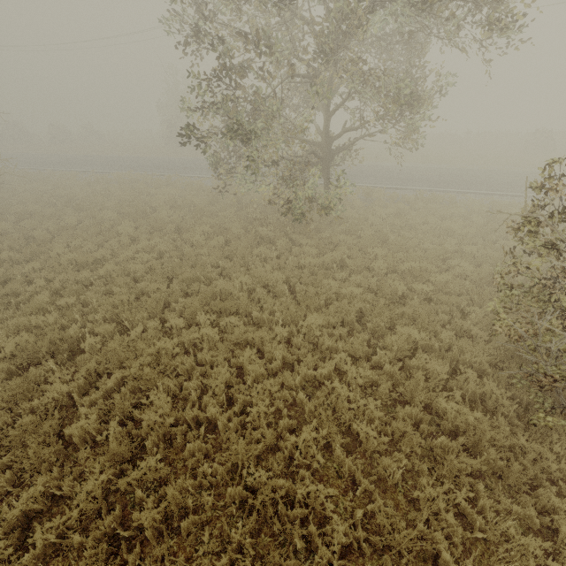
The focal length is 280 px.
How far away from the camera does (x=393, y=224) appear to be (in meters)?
12.8

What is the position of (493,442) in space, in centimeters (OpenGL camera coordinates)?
(319, -242, -429)

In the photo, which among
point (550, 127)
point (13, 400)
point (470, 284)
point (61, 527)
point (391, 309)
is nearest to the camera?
point (61, 527)

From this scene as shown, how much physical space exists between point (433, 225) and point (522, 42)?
5943 millimetres

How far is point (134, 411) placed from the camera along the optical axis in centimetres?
517

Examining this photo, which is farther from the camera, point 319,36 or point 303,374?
point 319,36

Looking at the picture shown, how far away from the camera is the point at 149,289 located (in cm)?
844

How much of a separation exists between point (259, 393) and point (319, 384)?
1.32 m

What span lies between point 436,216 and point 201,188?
523 inches

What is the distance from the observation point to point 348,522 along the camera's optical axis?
3.77 metres

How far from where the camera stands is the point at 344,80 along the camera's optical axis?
7.86 metres

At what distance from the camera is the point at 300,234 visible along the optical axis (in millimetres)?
11648

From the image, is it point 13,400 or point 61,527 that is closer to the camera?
point 61,527

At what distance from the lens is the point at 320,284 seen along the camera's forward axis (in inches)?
332

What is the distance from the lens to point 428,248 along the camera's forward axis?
32.4 feet

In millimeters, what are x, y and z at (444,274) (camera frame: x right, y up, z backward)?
(4701, 245, -8242)

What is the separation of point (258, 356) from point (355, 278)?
3961 millimetres

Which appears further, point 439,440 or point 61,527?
point 439,440

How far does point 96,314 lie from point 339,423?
6550mm

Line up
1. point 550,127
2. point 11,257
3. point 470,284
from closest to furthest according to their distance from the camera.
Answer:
point 470,284 < point 11,257 < point 550,127

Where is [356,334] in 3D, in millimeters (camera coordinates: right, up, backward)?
(1766, -1238, -6770)

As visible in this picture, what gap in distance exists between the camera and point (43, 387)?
18.4ft
